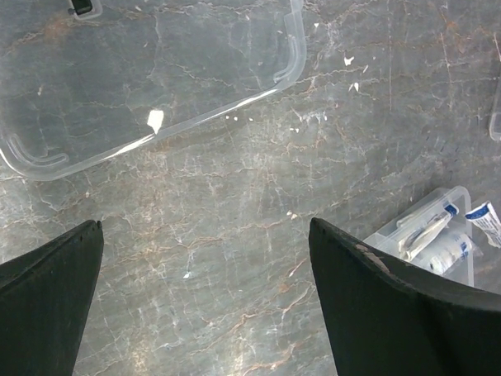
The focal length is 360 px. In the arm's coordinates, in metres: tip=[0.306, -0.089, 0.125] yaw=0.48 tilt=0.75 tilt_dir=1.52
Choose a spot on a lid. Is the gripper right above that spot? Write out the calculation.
Lid: at (90, 67)
Spot straight below the gripper: (136, 169)
Offset right in the picture: about -0.026 m
Offset up in the picture: about 0.069 m
Picture right, in the arm's axes = (cos(yaw), sin(yaw)) = (cos(0.48), sin(0.48)) = (0.887, 0.462)
Picture up, in the arm's axes = (-sin(yaw), cos(yaw)) = (-0.462, 0.887)
Move = offset right * picture right + offset up * picture up = -0.026 * (0.887, 0.462) + 0.069 * (-0.462, 0.887) = (-0.055, 0.049) m
Target = tip + move = (0.306, -0.089) + (-0.055, 0.049) = (0.251, -0.040) m
Distance to move = sqrt((-0.055)^2 + 0.049^2) = 0.074 m
Lined up (within 0.02 m)? 0.074 >= 0.02, so no
